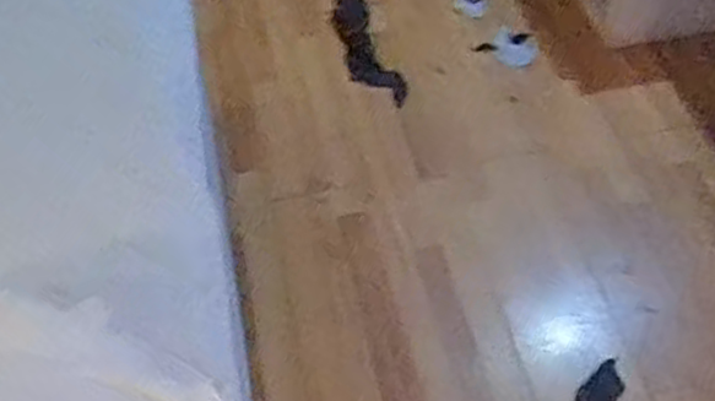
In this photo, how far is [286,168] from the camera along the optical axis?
6.700ft

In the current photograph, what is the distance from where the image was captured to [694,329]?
1713mm

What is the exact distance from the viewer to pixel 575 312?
1.773 meters

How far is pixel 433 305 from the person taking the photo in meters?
1.736

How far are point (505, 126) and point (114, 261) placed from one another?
1.169 m

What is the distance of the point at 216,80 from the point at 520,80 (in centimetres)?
76.0

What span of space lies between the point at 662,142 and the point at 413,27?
67.3cm

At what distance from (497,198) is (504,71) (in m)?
0.439

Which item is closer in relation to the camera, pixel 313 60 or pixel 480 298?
pixel 480 298

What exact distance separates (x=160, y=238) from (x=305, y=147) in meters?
0.921

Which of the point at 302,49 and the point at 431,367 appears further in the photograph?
the point at 302,49

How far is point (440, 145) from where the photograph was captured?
6.580 ft

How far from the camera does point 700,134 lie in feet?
7.186

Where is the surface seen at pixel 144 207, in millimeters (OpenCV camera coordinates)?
(-290, 10, 1189)

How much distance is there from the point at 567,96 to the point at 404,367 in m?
0.914

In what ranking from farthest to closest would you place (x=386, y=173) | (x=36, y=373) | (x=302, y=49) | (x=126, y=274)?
(x=302, y=49), (x=386, y=173), (x=126, y=274), (x=36, y=373)

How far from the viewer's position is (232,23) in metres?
2.244

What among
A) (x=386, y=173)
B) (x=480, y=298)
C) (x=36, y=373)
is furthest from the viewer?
(x=386, y=173)

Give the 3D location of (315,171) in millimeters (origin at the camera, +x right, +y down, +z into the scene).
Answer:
(-99, -70, 2071)

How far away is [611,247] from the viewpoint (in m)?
1.886

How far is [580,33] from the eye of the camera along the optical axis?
240.9 centimetres

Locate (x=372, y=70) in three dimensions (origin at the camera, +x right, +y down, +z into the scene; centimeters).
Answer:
(3.7, -32.4, 216.5)

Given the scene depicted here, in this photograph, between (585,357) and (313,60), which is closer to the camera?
(585,357)
